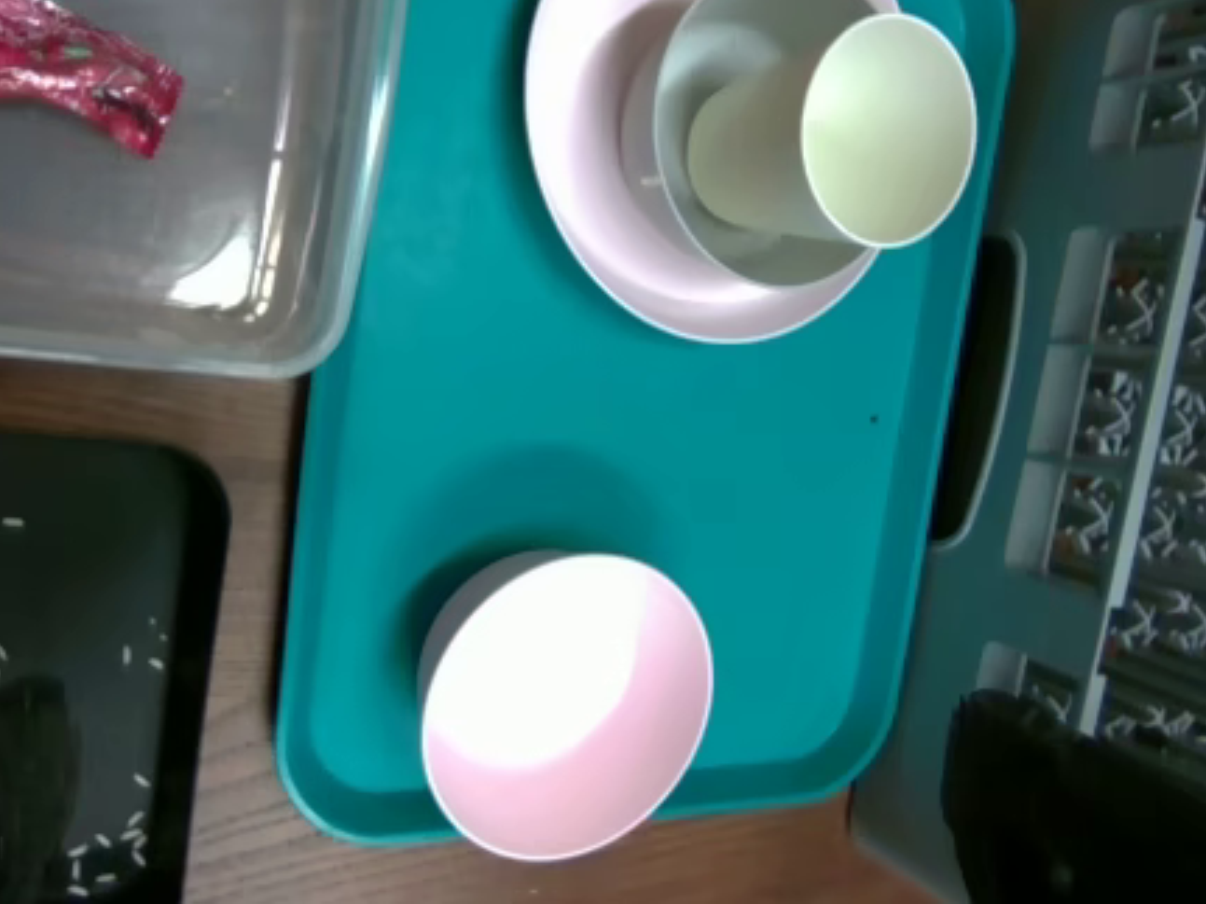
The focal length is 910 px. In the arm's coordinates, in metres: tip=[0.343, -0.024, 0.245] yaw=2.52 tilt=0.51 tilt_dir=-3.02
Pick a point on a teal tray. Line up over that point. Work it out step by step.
Teal tray: pixel (527, 426)
Where the gripper would land: (242, 417)
Error right in the image ~ 0.111 m
Error up in the image ~ -0.009 m
Image right, in the arm's axes = (cos(yaw), sin(yaw)) = (cos(2.52), sin(2.52)) = (-0.813, 0.582)
Image up, in the arm's axes = (-sin(yaw), cos(yaw)) = (-0.582, -0.813)
Move = error right * image right + error up * image up = 0.111 * (-0.813, 0.582) + (-0.009) * (-0.582, -0.813) = (-0.085, 0.072) m
New position = tip + move = (0.343, -0.024) + (-0.085, 0.072) = (0.258, 0.048) m
Distance to move = sqrt((-0.085)**2 + 0.072**2) = 0.111 m
Lined up to begin with (within 0.02 m)? 0.111 >= 0.02, so no
